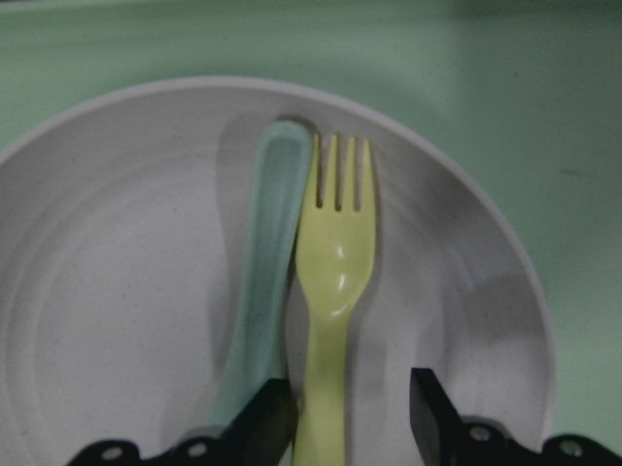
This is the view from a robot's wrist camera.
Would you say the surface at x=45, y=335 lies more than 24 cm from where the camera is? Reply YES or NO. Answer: NO
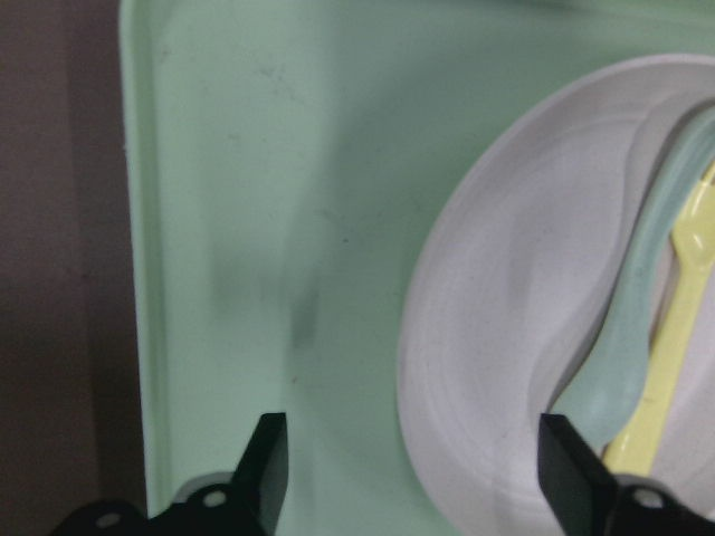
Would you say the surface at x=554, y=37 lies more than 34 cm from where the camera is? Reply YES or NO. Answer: NO
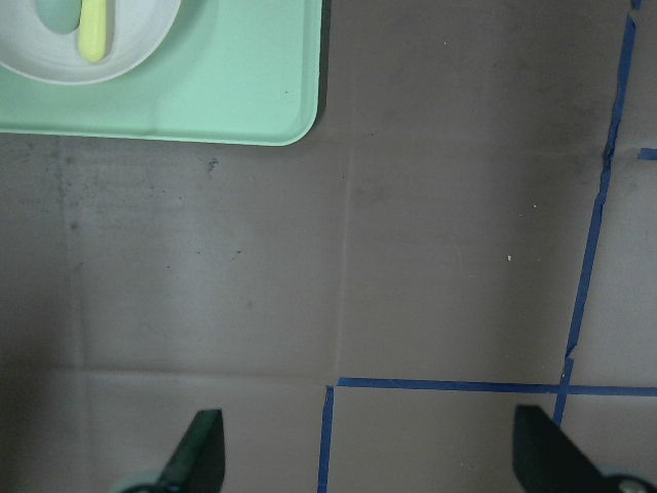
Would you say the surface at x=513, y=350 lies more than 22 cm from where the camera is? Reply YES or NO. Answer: YES
